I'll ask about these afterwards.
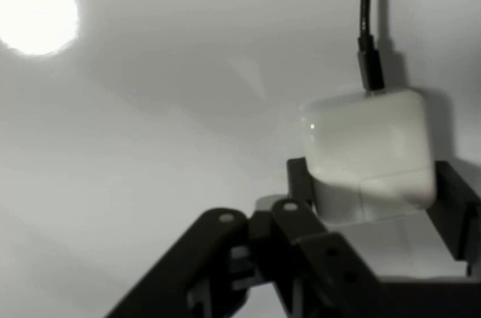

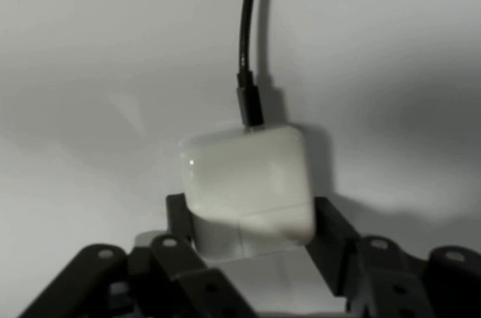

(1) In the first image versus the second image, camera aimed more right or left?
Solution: left
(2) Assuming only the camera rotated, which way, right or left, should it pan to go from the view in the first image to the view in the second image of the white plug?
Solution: right
